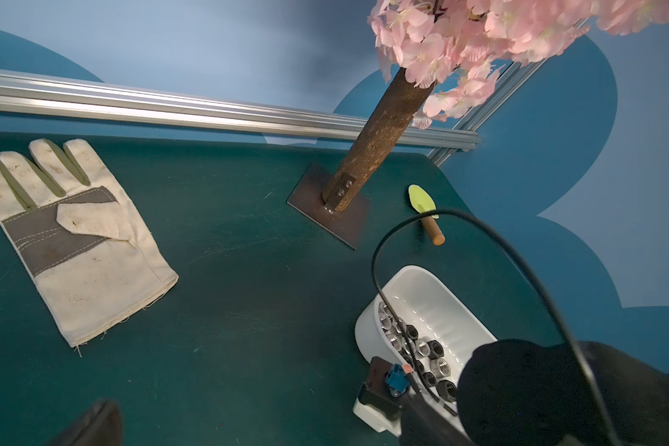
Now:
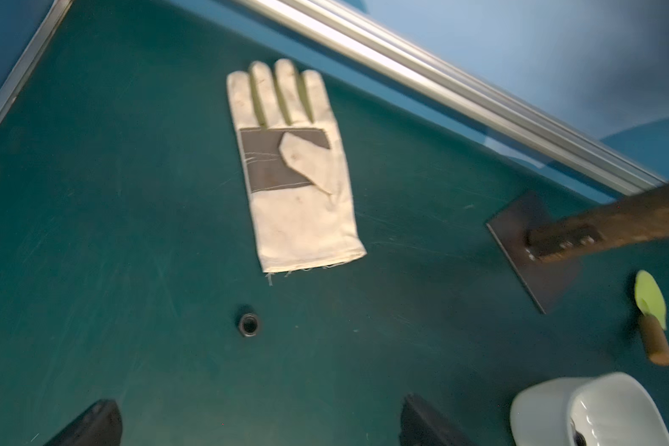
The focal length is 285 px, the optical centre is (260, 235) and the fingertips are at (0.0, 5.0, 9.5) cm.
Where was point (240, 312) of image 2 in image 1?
[56, 402]
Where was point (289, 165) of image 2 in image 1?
[73, 232]
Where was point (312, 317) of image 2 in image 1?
[144, 362]
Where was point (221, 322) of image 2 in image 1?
[32, 425]
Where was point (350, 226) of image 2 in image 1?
[158, 259]
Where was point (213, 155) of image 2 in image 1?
out of view
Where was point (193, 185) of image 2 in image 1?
out of view
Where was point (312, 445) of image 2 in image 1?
out of view
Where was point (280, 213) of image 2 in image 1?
[76, 282]
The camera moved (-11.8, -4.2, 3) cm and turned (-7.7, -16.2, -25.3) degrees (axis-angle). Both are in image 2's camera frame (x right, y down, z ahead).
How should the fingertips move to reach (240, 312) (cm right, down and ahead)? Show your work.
Match in image 1: (56, 402)
Lens distortion: small
Without the rotation = (56, 402) rotated by (7.7, 16.2, 25.3) degrees = (131, 268)
Disparity in x = 131 - 240 = -109 px
Pixels from centre = 131 - 260 = -129 px
Depth = (focal length * move right - pixels from centre * move ahead) / disparity = (285 * (-11.8) - (-129) * 3) / (-109) = (-3363 - (-387)) / (-109) = -2976 / (-109) = 27.3 cm
Right of the camera: about -1.9 cm
Down from the camera: about 6.9 cm
Offset = (right, down, depth) - fingertips = (-1.9, 6.9, 27.3) - (0.0, 5.0, 9.5) = (-1.9, 1.9, 17.8) cm
Between the fingers? no
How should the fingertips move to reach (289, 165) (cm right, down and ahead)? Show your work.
Match in image 1: (73, 232)
Lens distortion: small
Without the rotation = (73, 232) rotated by (7.7, 16.2, 25.3) degrees = (192, 141)
Disparity in x = 192 - 289 = -97 px
Pixels from centre = 192 - 260 = -68 px
Depth = (focal length * move right - pixels from centre * move ahead) / disparity = (285 * (-11.8) - (-68) * 3) / (-97) = (-3363 - (-204)) / (-97) = -3159 / (-97) = 32.6 cm
Right of the camera: about 3.4 cm
Down from the camera: about -7.5 cm
Offset = (right, down, depth) - fingertips = (3.4, -7.5, 32.6) - (0.0, 5.0, 9.5) = (3.4, -12.5, 23.1) cm
Between the fingers? no
